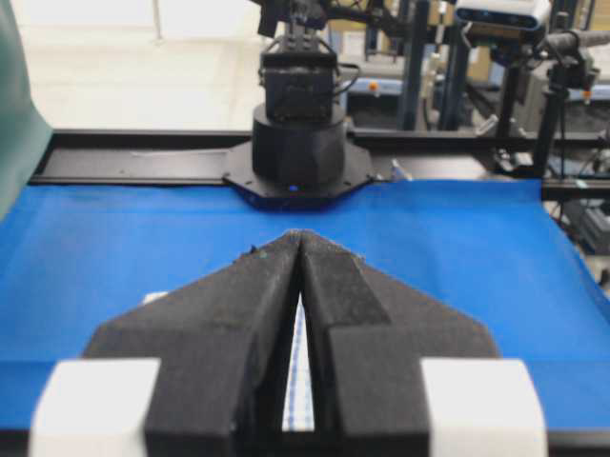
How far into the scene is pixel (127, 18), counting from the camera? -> approx. 469.8 cm
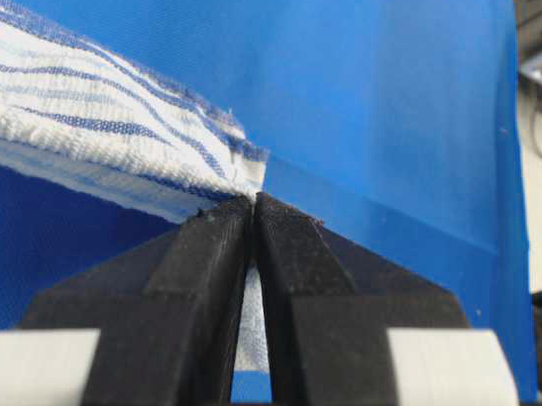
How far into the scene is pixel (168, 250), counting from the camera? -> approx. 10.3 cm
